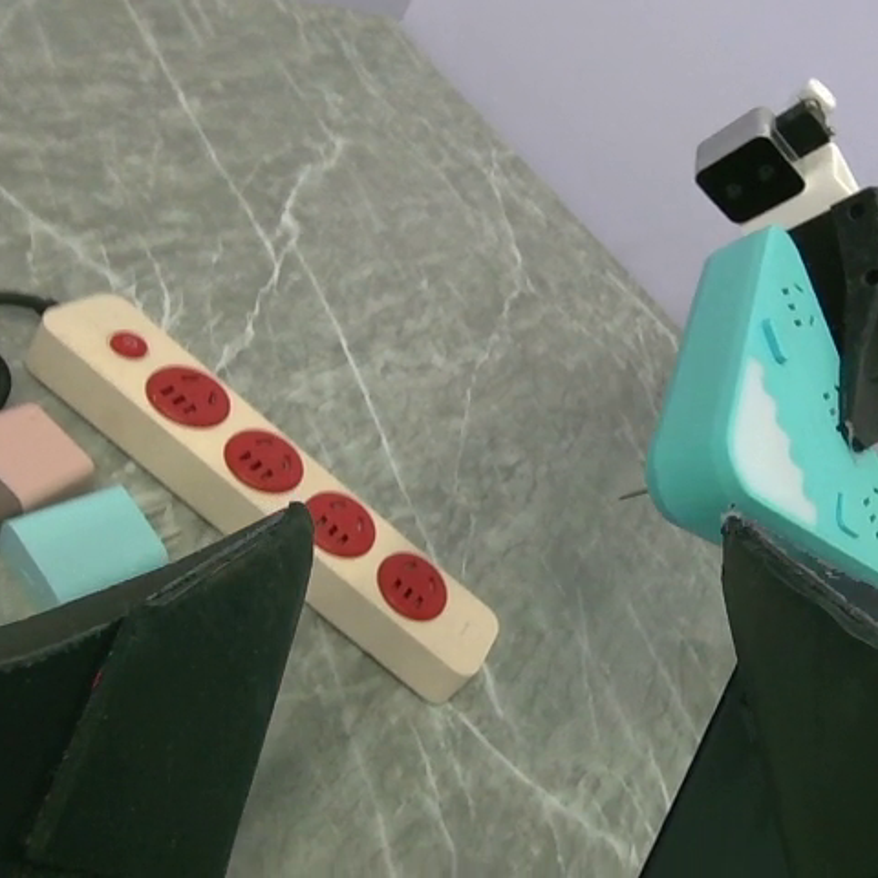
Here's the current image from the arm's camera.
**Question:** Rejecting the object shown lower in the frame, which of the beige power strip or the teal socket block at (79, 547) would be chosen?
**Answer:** the beige power strip

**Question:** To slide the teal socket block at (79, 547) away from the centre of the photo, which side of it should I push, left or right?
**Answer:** right

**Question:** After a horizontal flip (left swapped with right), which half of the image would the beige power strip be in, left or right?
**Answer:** right

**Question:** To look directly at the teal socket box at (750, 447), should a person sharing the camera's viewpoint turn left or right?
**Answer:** right

